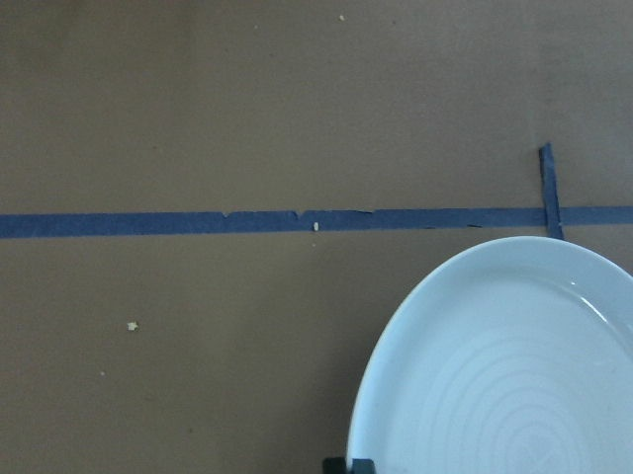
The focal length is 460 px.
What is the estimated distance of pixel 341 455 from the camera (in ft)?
0.635

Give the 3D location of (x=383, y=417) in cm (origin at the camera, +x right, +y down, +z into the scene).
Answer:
(2.5, 6.7, 17.2)

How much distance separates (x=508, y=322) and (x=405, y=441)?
0.225ft

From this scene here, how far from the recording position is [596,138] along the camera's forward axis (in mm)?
254

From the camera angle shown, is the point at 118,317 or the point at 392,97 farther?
the point at 392,97

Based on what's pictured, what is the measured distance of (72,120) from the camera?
0.194 meters

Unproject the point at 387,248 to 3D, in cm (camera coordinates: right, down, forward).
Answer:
(3.3, 0.4, 21.5)

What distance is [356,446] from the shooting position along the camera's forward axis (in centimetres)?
16.3

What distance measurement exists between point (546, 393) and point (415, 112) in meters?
0.144

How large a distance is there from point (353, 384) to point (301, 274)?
0.053 m

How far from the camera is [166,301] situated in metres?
0.189

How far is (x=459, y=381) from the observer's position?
0.618 feet

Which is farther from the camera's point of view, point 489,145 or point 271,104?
point 489,145

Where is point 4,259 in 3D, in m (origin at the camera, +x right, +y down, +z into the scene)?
(-0.122, 0.008, 0.179)

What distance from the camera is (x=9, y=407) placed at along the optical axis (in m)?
0.171

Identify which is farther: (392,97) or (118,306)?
(392,97)

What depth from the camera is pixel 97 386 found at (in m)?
0.179

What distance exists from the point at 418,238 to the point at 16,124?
0.595 ft

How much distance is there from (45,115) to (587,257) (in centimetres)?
24.0

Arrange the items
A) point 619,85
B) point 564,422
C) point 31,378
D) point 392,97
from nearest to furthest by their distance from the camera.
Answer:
point 31,378 < point 564,422 < point 392,97 < point 619,85

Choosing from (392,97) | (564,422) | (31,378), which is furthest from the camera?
(392,97)

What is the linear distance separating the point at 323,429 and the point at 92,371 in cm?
9.6

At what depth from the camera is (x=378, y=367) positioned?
6.82 inches
